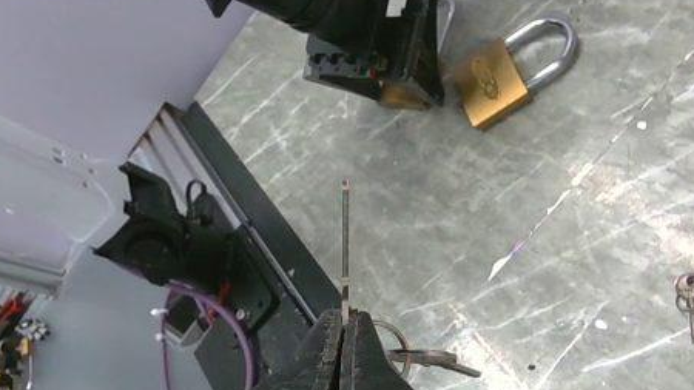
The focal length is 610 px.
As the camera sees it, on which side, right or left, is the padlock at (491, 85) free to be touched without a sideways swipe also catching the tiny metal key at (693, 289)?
left

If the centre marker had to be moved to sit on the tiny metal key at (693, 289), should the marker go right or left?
right

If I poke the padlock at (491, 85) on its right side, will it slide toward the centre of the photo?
yes

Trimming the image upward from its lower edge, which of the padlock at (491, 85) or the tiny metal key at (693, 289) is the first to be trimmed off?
the tiny metal key

